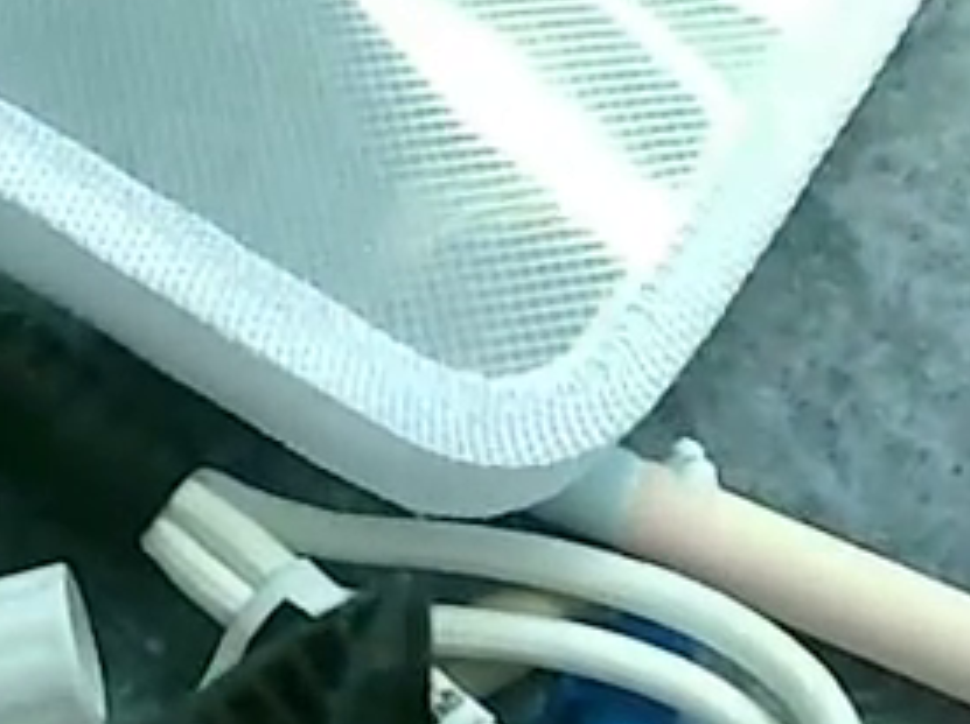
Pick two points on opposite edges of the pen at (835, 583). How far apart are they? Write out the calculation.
Real span ~ 1.2 cm
Edge pixels: (813, 634), (852, 545)
Span in pixels = sqrt((852 - 813)**2 + (634 - 545)**2) = 97 px
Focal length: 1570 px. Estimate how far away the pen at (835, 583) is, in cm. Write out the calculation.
Distance = focal length * real span / span in pixels = 1570 * 1.2 / 97 = 19.4 cm
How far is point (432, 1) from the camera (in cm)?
22.3
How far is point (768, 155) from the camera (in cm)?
20.1
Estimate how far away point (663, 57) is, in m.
0.222
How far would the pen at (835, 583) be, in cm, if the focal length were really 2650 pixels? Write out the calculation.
Distance = focal length * real span / span in pixels = 2650 * 1.2 / 97 = 32.8 cm
